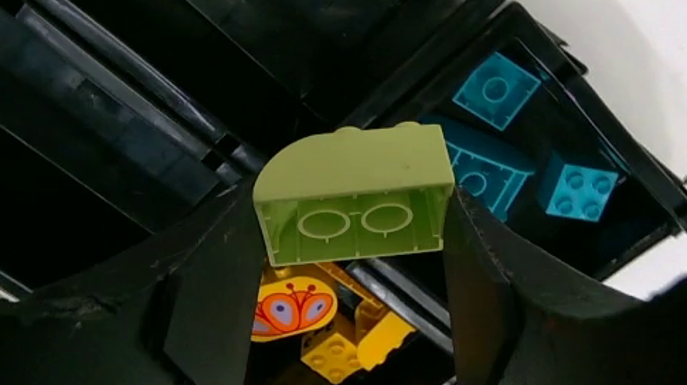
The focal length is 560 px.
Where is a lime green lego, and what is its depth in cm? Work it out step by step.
Pixel: (353, 196)
Endpoints: (253, 202), (454, 184)
Size in pixels = √((454 - 253)² + (202 - 184)²) = 202 px
Real size ≈ 4.8 cm
Depth = focal length · real size / size in pixels = 560 · 4.8 / 202 = 13.3 cm
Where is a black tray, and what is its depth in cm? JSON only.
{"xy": [479, 12], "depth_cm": 20.0}
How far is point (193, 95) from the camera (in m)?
0.21
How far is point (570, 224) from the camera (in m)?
0.33
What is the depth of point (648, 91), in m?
0.30
